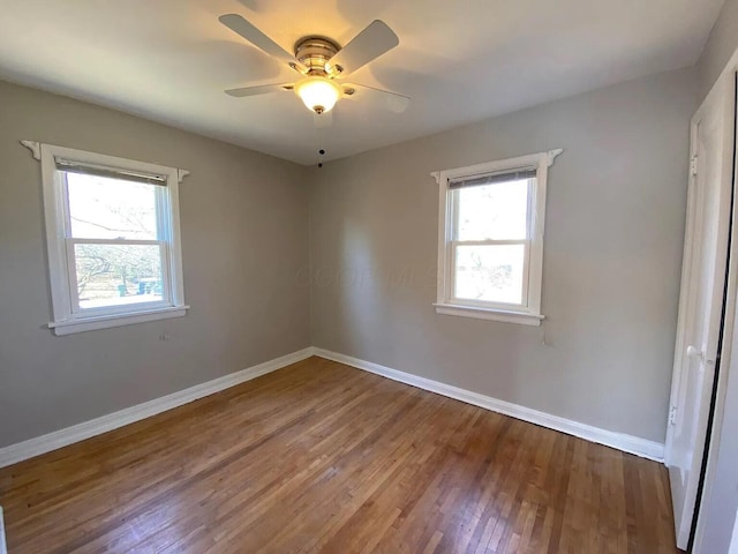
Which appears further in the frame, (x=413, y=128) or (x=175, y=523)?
(x=413, y=128)

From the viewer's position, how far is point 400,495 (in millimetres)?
1812

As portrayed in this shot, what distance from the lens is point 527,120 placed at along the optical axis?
2439 millimetres

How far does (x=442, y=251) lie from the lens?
2.98 metres

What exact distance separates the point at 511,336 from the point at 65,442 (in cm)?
353

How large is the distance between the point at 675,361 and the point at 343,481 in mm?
2213

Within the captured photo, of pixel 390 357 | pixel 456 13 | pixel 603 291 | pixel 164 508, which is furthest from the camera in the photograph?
pixel 390 357

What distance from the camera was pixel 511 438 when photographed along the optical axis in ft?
7.75

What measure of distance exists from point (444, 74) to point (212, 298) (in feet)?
9.19

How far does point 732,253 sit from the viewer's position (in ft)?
3.95

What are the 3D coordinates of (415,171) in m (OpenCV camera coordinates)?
(0.47, -1.06, 3.11)

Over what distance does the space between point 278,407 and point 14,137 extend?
271 centimetres

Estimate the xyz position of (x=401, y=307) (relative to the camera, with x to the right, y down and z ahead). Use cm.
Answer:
(35, 33, 332)

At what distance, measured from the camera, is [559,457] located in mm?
2129

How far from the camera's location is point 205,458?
2.14m

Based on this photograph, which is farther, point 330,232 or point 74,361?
point 330,232

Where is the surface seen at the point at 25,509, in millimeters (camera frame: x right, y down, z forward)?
(-1876, 1271, 1696)

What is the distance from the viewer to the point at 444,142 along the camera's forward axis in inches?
114

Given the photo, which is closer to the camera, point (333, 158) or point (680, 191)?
point (680, 191)

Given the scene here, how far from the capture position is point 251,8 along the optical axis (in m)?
1.43

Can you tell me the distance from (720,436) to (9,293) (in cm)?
390

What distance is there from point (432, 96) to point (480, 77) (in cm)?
35

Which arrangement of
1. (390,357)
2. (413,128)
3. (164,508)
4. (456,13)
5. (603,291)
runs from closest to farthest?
(456,13) → (164,508) → (603,291) → (413,128) → (390,357)
